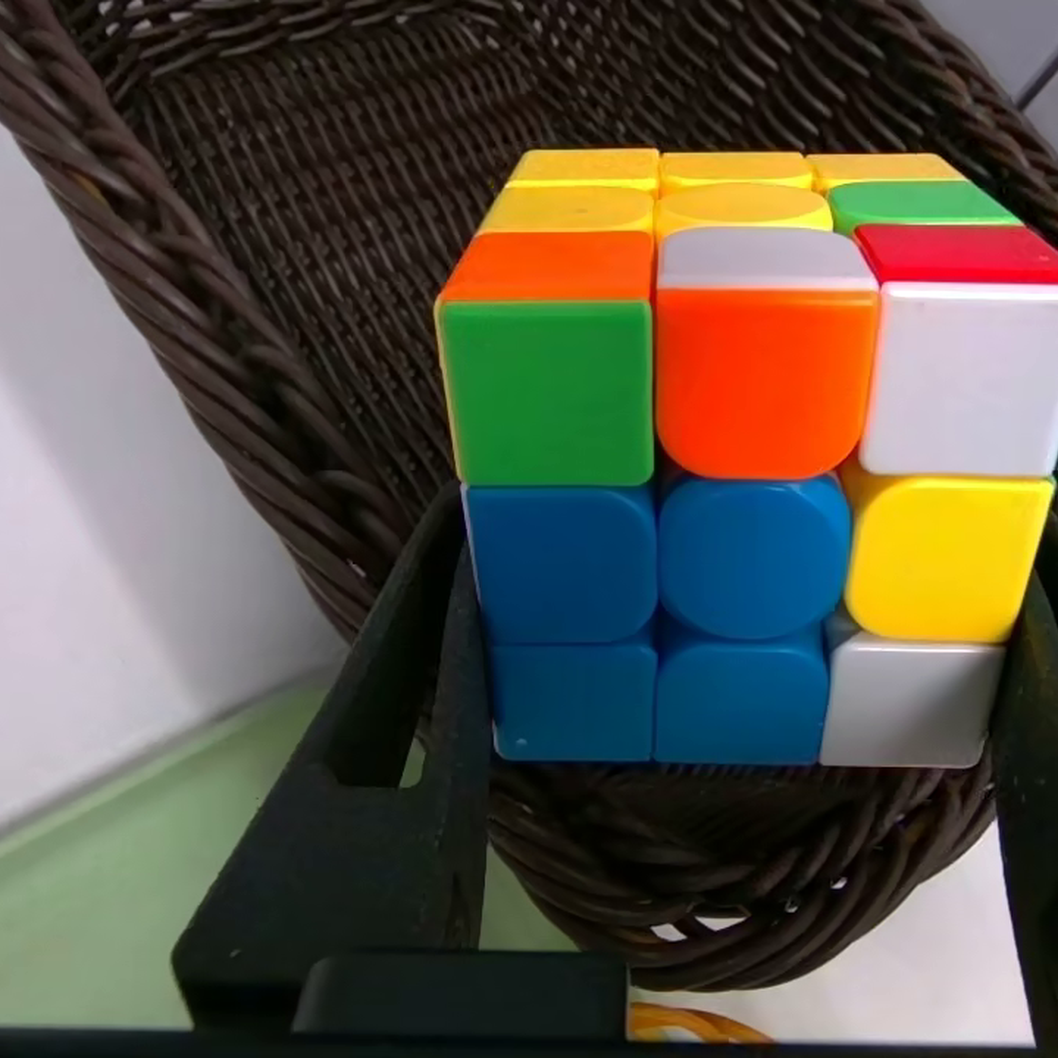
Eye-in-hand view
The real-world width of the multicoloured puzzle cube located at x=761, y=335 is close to 6.0 centimetres.
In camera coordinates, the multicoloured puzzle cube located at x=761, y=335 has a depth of 8.8 centimetres.
